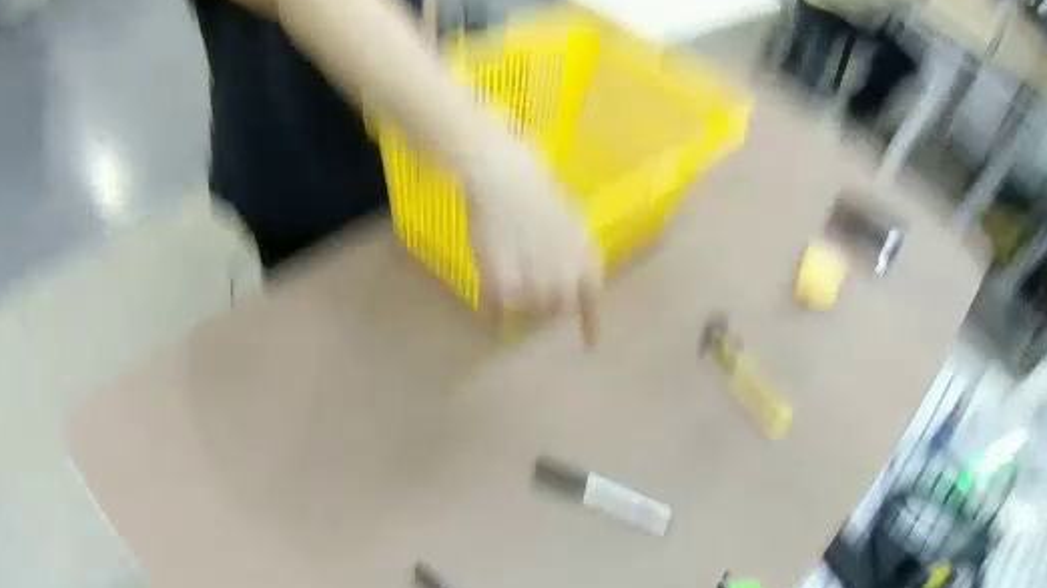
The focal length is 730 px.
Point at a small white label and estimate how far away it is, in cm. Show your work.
Position in the image: (612, 496)
Edges: (587, 487), (669, 524)
Size in the image = sqrt((669 - 587)**2 + (524 - 487)**2) = 90 px
Actual size ~ 8.6 cm
Distance from the camera = focal length * actual size / size in the image = 730 * 8.6 / 90 = 69.8 cm
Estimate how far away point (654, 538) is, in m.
0.65
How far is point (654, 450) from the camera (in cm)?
69.3
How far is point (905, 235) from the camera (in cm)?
93.1
